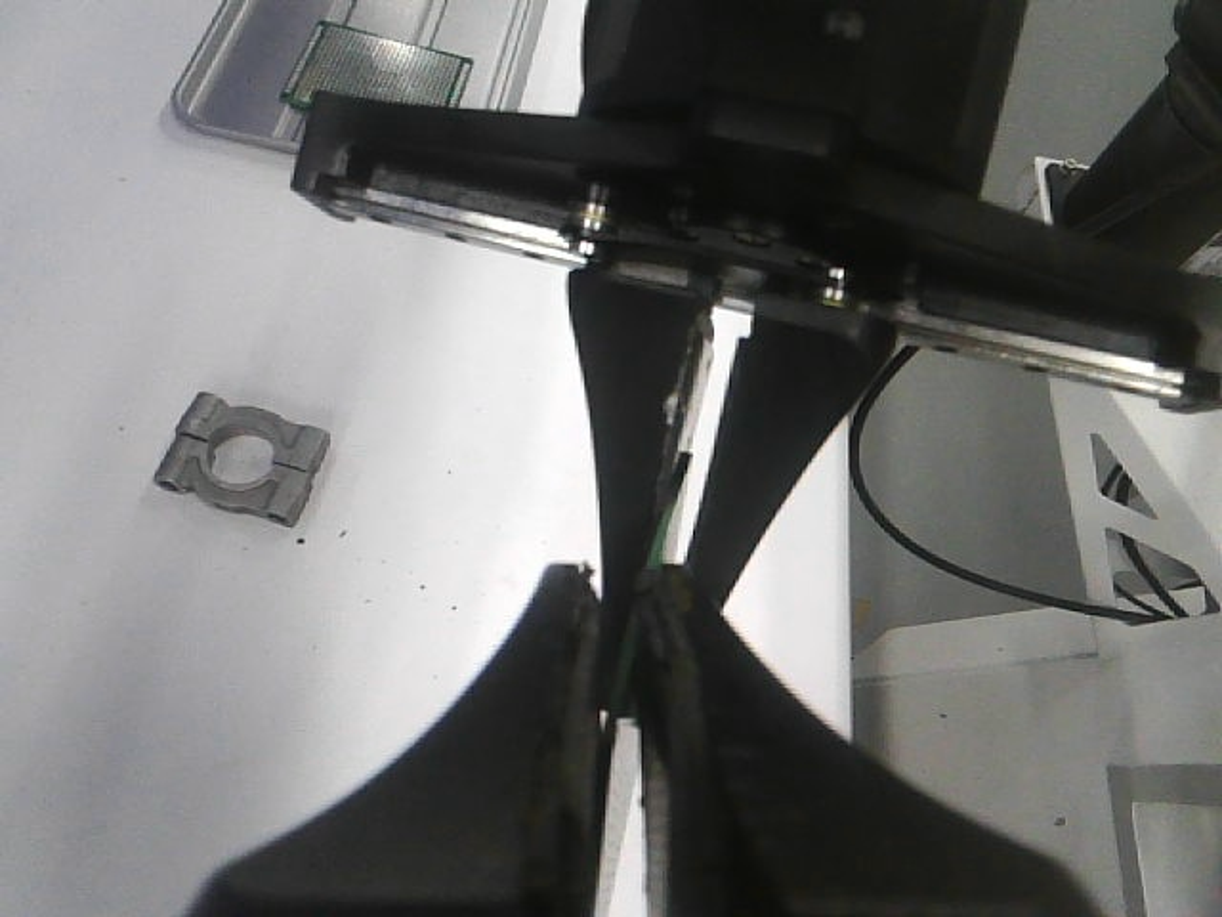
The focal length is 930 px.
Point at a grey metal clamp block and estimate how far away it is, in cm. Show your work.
Position in the image: (277, 495)
Edges: (176, 437), (311, 482)
Apparent size = √((311 − 176)² + (482 − 437)²) = 142 px
True size ≈ 5.4 cm
Depth = focal length × true size / apparent size = 930 × 5.4 / 142 = 35.4 cm
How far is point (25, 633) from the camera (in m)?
0.319
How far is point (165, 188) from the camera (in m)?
0.420
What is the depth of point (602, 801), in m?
0.111
